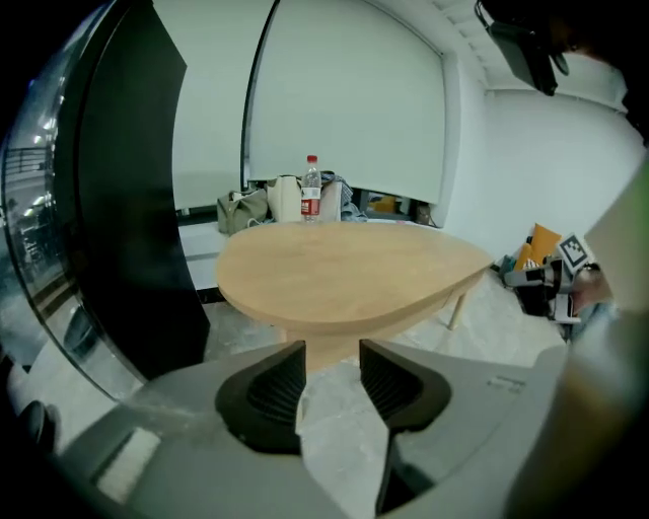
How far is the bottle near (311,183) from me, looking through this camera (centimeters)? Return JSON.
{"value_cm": 45.4}

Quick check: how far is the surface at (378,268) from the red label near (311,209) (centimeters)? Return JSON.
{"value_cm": 32.2}

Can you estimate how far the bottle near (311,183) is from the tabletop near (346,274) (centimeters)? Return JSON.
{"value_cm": 35.7}

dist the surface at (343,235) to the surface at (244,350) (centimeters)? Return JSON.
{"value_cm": 57.0}

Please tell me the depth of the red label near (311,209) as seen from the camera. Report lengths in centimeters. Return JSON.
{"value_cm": 48.4}

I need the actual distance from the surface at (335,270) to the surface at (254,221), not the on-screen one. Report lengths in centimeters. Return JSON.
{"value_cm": 57.4}

